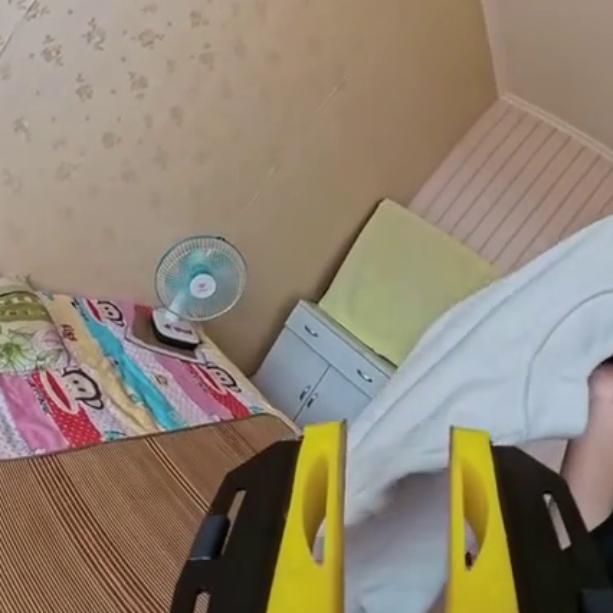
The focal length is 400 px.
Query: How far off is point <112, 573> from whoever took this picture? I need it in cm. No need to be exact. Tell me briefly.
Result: From the lens, point <112, 573> is about 67 cm away.
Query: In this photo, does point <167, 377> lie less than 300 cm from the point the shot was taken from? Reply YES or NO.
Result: YES
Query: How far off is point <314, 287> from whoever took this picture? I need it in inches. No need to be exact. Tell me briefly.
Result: The depth of point <314, 287> is 116 in.
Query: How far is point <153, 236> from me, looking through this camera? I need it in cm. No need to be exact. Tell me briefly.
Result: The z-distance from the camera to point <153, 236> is 180 cm.
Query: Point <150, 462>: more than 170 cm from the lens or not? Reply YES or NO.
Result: NO
